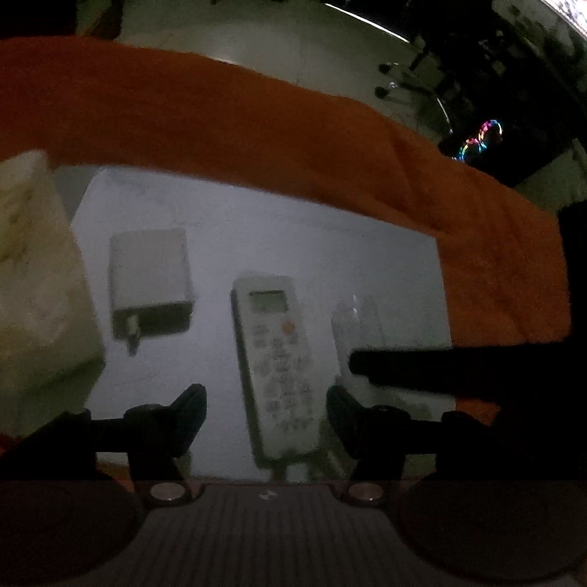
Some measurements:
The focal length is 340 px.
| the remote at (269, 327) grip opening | 4.5 cm |
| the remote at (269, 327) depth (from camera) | 23.7 cm |
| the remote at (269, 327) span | 13.0 cm |
